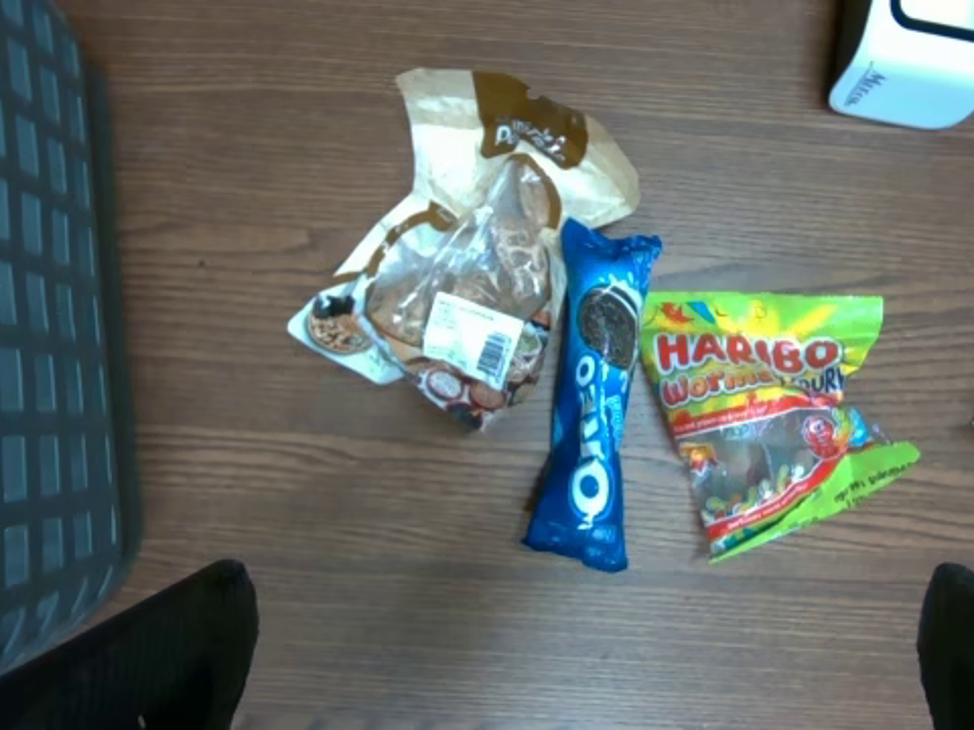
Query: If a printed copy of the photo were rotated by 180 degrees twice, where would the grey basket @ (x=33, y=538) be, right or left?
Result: left
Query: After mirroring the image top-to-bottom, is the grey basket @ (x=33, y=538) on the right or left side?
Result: left
